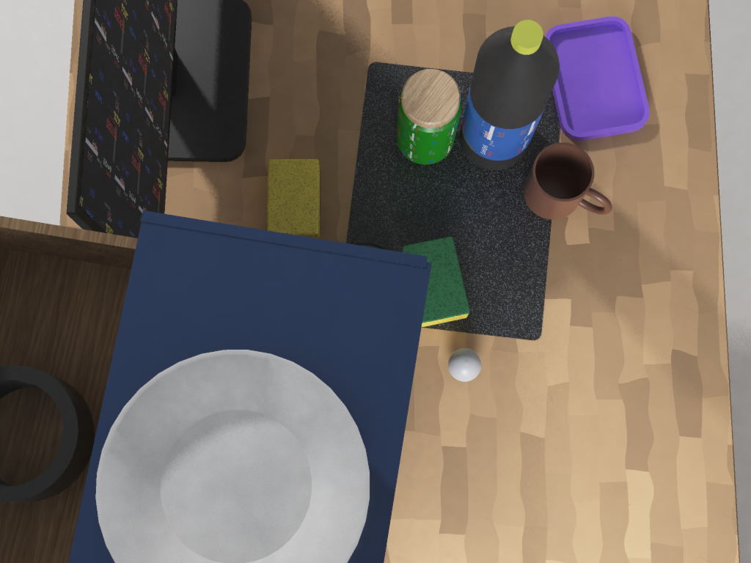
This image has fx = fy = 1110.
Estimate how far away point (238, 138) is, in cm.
138.8
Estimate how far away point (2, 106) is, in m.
2.225
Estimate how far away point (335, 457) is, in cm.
71.6
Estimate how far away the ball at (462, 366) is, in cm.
131.2
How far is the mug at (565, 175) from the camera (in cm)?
137.2
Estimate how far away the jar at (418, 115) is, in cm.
127.4
